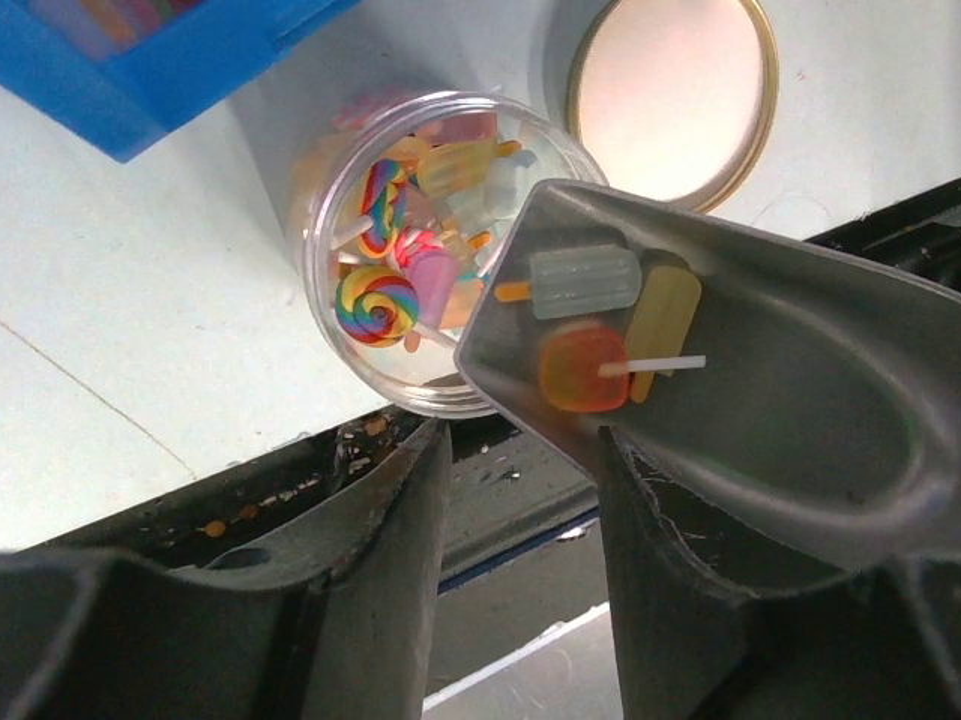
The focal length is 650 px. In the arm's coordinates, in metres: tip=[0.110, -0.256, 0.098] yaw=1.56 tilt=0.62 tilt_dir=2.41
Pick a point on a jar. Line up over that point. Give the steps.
Jar: at (452, 210)
Spot straight below the gripper: (493, 408)
Error right in the image: about 0.004 m
Error up in the image: about 0.042 m
Image right, in the arm's axes = (cos(yaw), sin(yaw)) = (cos(1.56), sin(1.56)) = (0.011, 1.000)
Image up, in the arm's axes = (-sin(yaw), cos(yaw)) = (-1.000, 0.011)
Move = error right * image right + error up * image up = 0.004 * (0.011, 1.000) + 0.042 * (-1.000, 0.011) = (-0.042, 0.004) m
Target = tip + move = (0.110, -0.256) + (-0.042, 0.004) = (0.068, -0.252) m
Length of the move = sqrt((-0.042)^2 + 0.004^2) = 0.042 m
Lined up to begin with (within 0.02 m)? 0.042 >= 0.02, so no
